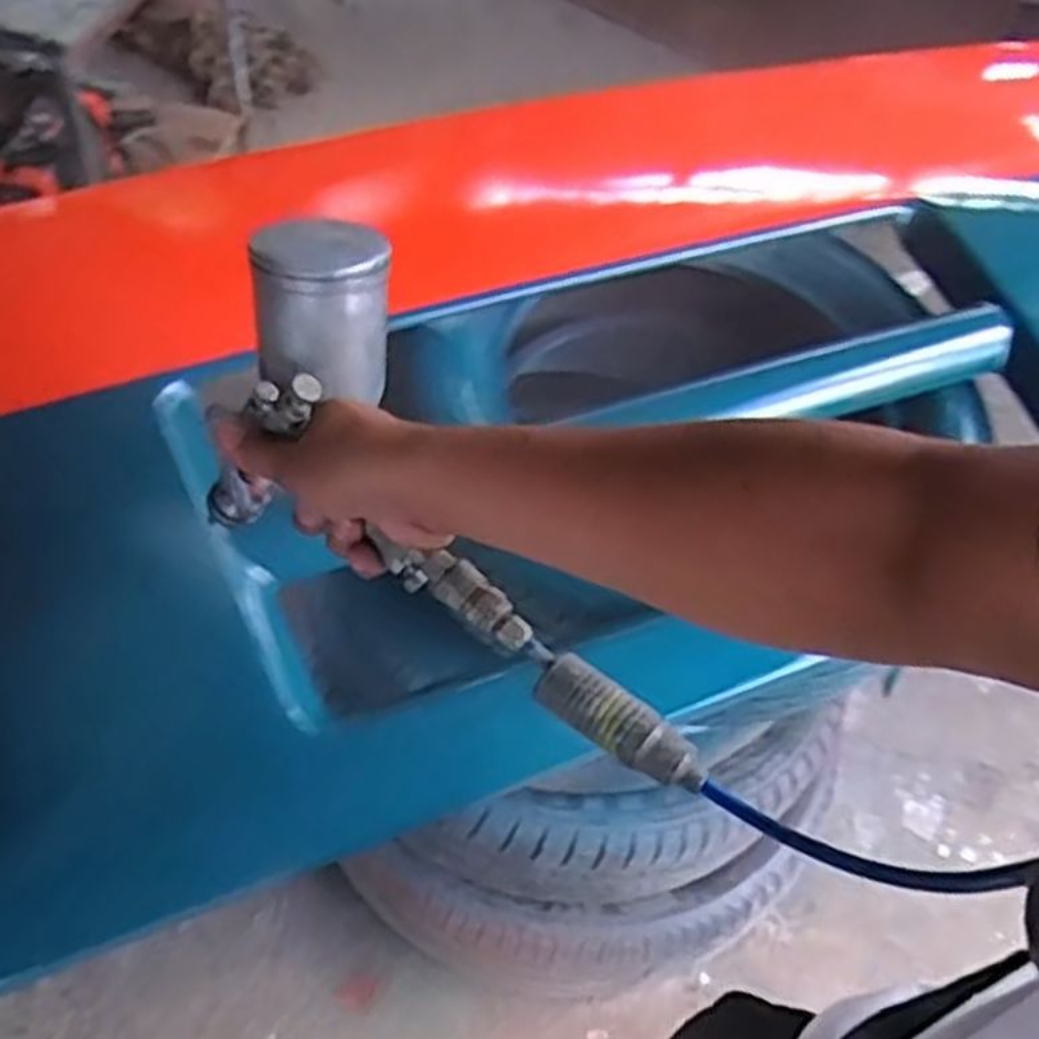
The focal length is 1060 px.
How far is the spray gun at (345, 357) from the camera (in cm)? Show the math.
Opposite edges: (315, 217), (657, 782)
Actual span ≈ 35.9 cm
Span in the image = √((657 − 315)² + (782 − 217)²) = 660 px
Distance from the camera = focal length × actual span ÷ span in the image = 1060 × 35.9 ÷ 660 = 57.7 cm
